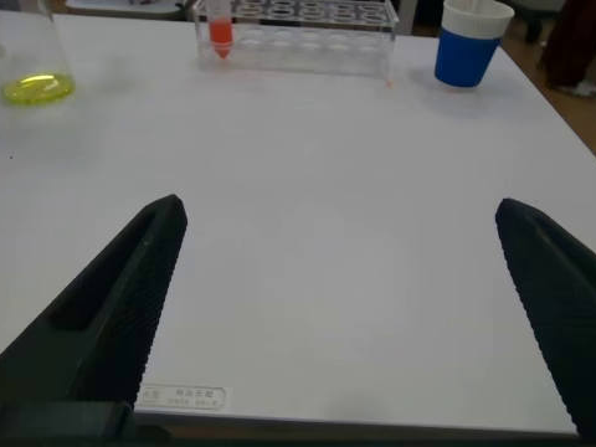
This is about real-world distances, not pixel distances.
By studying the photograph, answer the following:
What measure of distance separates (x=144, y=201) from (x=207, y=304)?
0.12 meters

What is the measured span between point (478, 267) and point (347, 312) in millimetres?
108

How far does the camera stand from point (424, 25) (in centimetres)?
288.8

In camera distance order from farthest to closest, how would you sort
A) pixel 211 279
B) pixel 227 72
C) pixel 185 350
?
pixel 227 72
pixel 211 279
pixel 185 350

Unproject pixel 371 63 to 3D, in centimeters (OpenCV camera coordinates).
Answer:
(9.6, -20.5, 51.8)

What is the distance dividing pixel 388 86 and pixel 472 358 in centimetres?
36.3

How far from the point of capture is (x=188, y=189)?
34.3 cm

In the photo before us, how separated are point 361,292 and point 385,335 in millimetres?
35

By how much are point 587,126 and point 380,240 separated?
2.13m

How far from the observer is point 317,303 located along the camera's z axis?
0.865 feet

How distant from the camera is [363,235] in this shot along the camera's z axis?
310 millimetres

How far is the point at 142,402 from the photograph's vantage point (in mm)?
213

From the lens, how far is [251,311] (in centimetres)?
25.8

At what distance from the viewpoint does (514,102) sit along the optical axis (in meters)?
0.48

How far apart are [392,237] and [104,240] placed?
0.704 ft

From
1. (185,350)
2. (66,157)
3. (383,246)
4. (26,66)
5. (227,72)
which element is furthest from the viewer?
(227,72)

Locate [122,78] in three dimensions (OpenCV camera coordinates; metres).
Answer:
(-0.209, -0.172, 0.487)

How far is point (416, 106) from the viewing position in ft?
1.52

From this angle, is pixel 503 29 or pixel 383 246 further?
pixel 503 29

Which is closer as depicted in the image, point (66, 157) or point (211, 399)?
point (211, 399)

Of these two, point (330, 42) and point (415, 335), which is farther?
point (330, 42)

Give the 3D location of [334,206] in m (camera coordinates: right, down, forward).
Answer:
(0.031, -0.014, 0.333)

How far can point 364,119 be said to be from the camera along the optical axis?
0.44 meters
